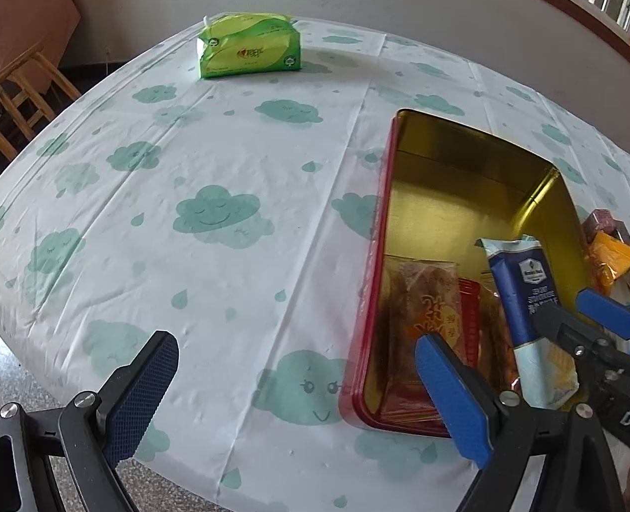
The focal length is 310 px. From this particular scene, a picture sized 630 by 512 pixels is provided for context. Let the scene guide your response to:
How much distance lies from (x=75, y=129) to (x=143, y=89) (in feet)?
0.349

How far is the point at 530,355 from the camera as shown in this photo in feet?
0.459

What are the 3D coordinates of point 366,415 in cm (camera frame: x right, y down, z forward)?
(2.2, 6.7, 11.5)

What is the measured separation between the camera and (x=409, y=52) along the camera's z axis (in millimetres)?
431

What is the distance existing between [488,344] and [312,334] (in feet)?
0.405

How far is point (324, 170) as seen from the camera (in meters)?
0.253

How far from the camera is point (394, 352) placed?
0.482 ft

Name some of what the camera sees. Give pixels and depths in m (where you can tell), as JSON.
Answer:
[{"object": "green tissue pack", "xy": [249, 44], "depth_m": 0.308}, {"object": "wooden stool", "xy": [17, 94]}, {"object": "tin", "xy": [378, 257], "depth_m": 0.153}]

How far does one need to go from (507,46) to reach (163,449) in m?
1.393

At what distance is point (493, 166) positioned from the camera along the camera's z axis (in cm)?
25.1

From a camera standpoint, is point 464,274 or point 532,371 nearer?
point 532,371

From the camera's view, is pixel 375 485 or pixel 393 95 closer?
pixel 375 485

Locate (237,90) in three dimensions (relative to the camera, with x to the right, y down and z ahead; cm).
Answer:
(-9.0, -19.6, 31.8)

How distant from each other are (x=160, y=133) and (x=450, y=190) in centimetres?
28.9

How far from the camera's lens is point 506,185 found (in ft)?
0.864

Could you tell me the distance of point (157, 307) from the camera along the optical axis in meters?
0.180

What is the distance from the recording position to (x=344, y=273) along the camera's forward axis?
0.668ft

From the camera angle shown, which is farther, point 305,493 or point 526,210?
point 526,210
